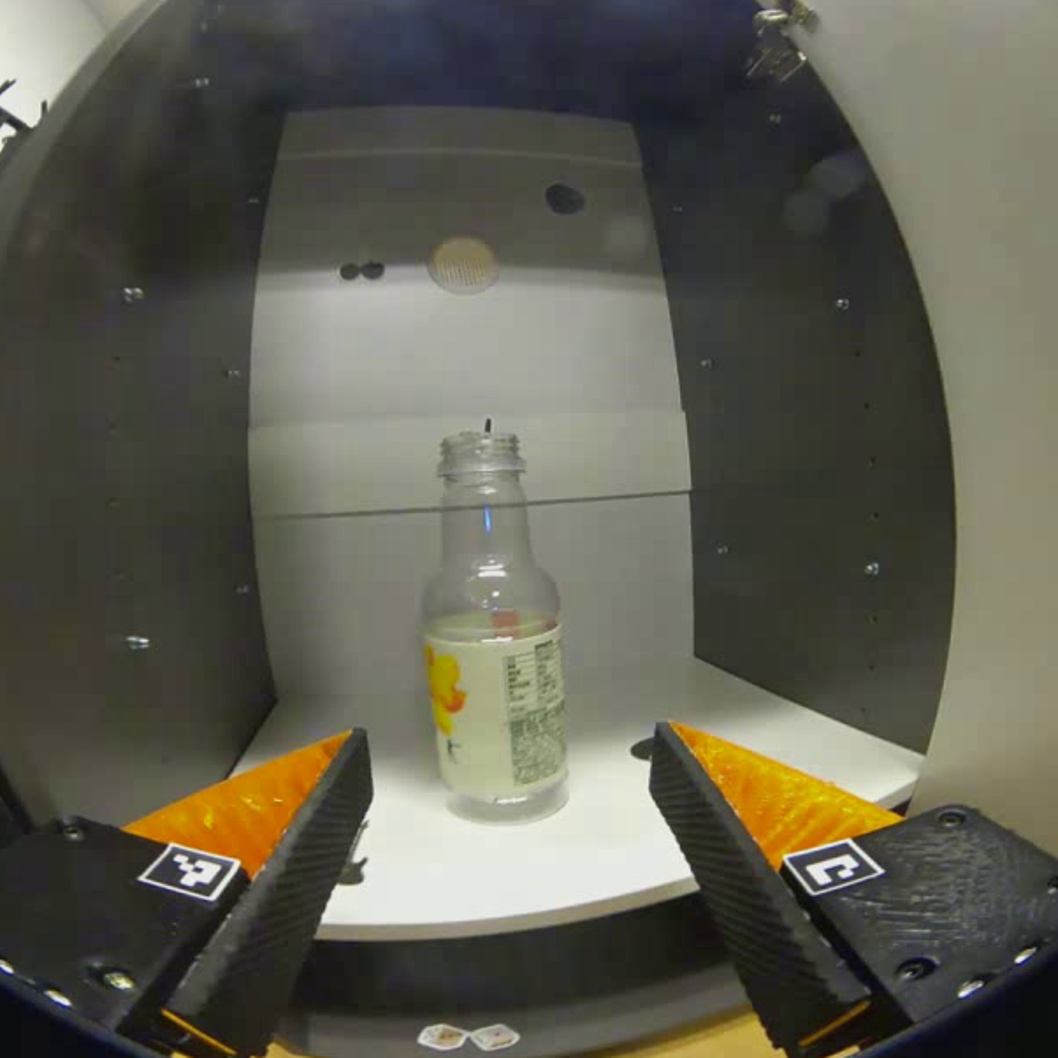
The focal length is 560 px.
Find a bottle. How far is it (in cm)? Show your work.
Position in the image: (492, 594)
Endpoints: (423, 628), (559, 621)
Apparent size = √((559 − 423)² + (628 − 621)²) = 136 px
Real size ≈ 5.7 cm
Depth = focal length × real size ÷ apparent size = 560 × 5.7 ÷ 136 = 23.5 cm
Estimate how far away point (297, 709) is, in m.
0.36
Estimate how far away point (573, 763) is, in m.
0.28
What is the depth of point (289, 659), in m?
0.38
